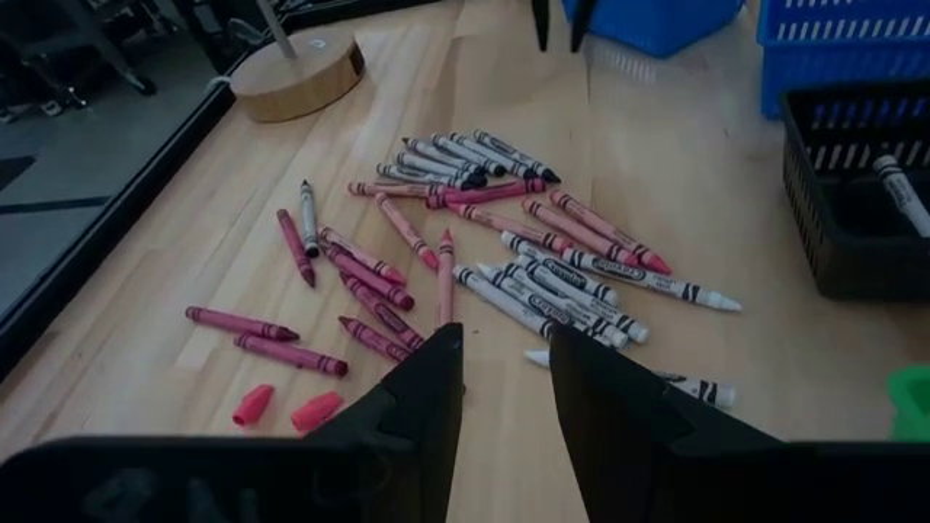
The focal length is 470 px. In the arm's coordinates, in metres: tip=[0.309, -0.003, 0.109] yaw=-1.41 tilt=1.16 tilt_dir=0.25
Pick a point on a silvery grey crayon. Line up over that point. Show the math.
Silvery grey crayon: at (631, 275)
Going straight down, the gripper lands at: (553, 515)
Gap right in the picture ≈ 0.056 m
Gap up in the picture ≈ 0.109 m
Picture right, in the arm's axes = (cos(yaw), sin(yaw)) = (cos(-1.41), sin(-1.41)) = (0.160, -0.987)
Picture up, in the arm's axes = (-sin(yaw), cos(yaw)) = (0.987, 0.160)
Move = gap right * picture right + gap up * picture up = 0.056 * (0.160, -0.987) + 0.109 * (0.987, 0.160) = (0.117, -0.038) m
Goal = tip + move = (0.309, -0.003) + (0.117, -0.038) = (0.426, -0.041) m
Length of the move = sqrt(0.117^2 + (-0.038)^2) = 0.123 m
Already lined up (within 0.02 m)? 0.123 >= 0.02, so no
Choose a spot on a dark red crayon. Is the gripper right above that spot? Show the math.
Dark red crayon: at (214, 318)
Going straight down, the gripper lands at: (553, 515)
Gap right in the picture ≈ -0.197 m
Gap up in the picture ≈ 0.124 m
Picture right, in the arm's axes = (cos(yaw), sin(yaw)) = (cos(-1.41), sin(-1.41)) = (0.160, -0.987)
Picture up, in the arm's axes = (-sin(yaw), cos(yaw)) = (0.987, 0.160)
Move = gap right * picture right + gap up * picture up = -0.197 * (0.160, -0.987) + 0.124 * (0.987, 0.160) = (0.091, 0.214) m
Goal = tip + move = (0.309, -0.003) + (0.091, 0.214) = (0.400, 0.211) m
Length of the move = sqrt(0.091^2 + 0.214^2) = 0.233 m
Lined up (within 0.02 m)? 0.233 >= 0.02, so no
